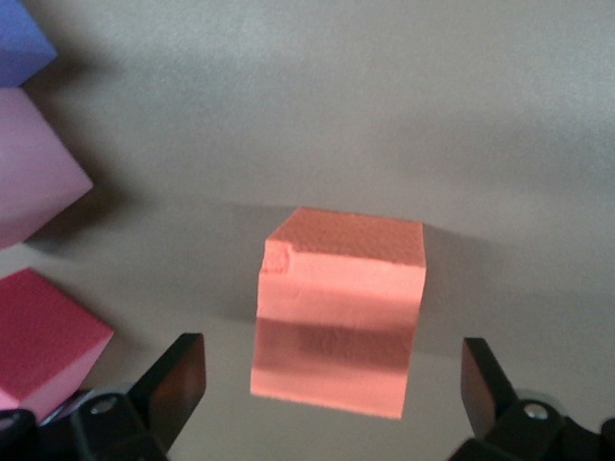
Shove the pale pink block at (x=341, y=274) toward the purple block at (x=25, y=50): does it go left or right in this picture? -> left
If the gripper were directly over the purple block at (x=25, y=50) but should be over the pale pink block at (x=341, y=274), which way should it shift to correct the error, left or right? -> right
